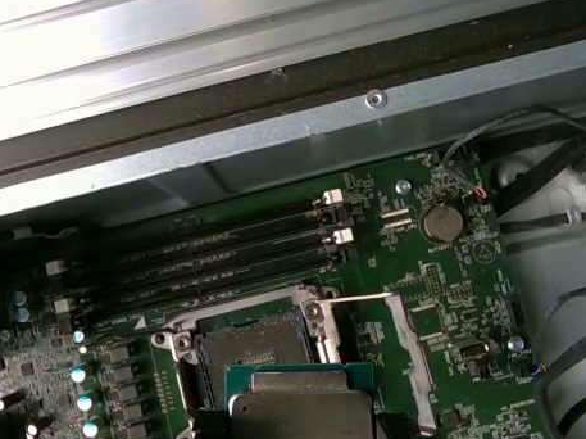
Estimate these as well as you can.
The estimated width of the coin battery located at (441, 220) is 2.3 cm.
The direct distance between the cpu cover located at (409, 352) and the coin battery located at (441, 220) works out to 7.1 cm.
